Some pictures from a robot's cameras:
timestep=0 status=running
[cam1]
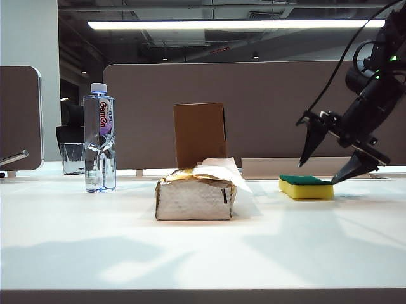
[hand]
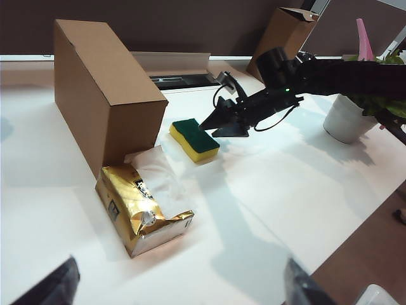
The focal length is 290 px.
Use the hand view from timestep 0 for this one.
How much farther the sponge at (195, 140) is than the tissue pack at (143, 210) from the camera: 21.6 centimetres.
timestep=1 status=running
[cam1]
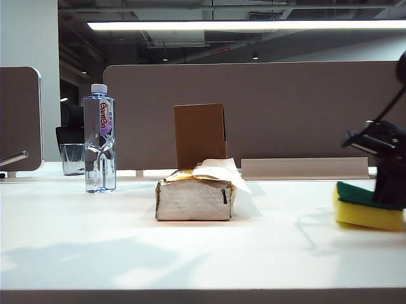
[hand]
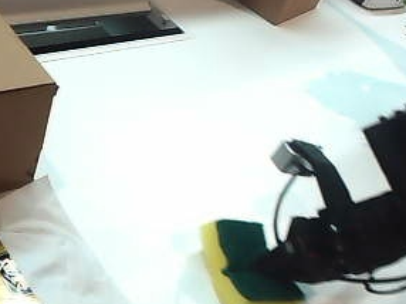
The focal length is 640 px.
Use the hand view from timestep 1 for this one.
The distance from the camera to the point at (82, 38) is 85.3 centimetres.
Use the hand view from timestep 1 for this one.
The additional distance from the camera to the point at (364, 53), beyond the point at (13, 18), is 32.6 centimetres.
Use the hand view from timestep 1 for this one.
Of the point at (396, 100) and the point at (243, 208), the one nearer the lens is the point at (243, 208).
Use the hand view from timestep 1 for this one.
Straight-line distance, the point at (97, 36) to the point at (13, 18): 11.3 centimetres.
